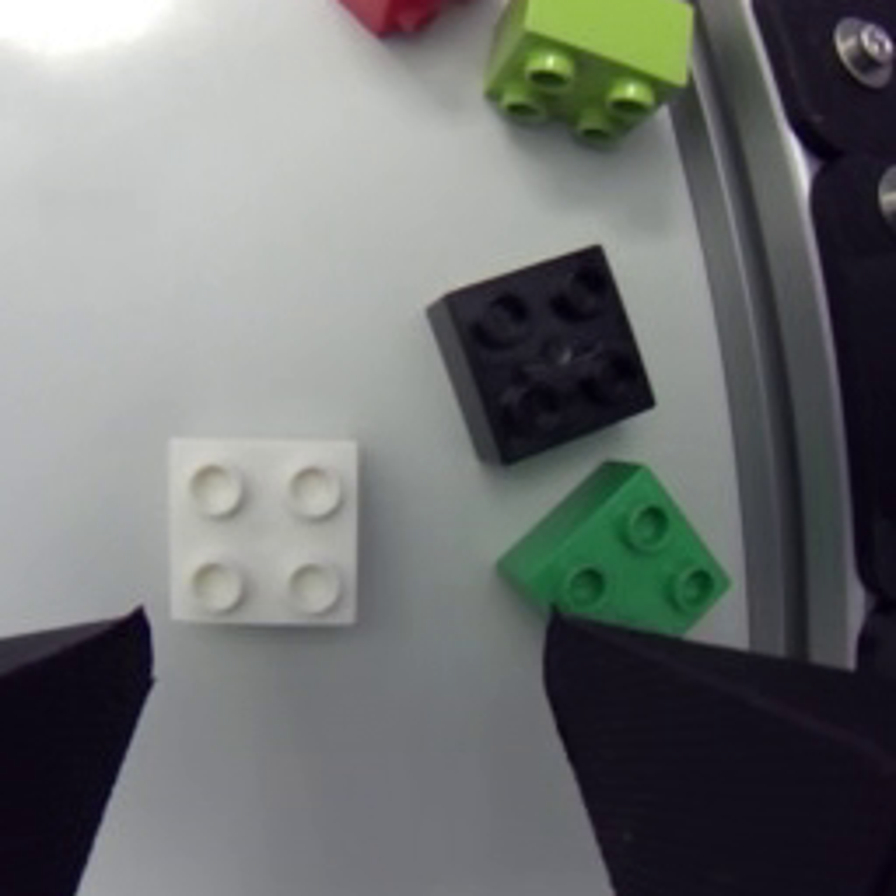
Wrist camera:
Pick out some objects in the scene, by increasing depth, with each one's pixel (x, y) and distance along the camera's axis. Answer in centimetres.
- white toy brick: [264, 533]; 13.1 cm
- black toy brick: [537, 358]; 13.6 cm
- green toy brick: [617, 547]; 13.6 cm

